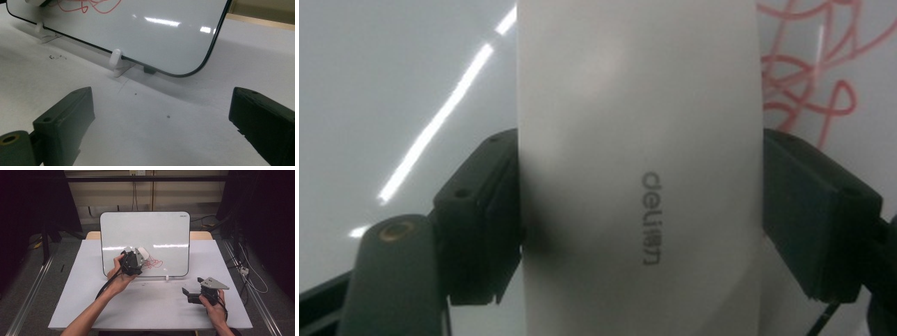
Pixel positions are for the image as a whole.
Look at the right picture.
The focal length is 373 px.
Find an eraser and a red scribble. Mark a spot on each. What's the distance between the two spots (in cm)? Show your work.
Eraser: at (638, 137), depth ≈ 8.6 cm
Red scribble: at (832, 35), depth ≈ 12.4 cm
Difference in the image plane ≈ 7.7 cm
Depth difference = 12.4 − 8.6 = 3.8 cm
Straight-line distance = √(difference in the image plane² + depth difference²) = √(7.7² + 3.8²) = 8.6 cm
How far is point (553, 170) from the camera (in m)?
0.086
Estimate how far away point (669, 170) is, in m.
0.087
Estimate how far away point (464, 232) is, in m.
0.068
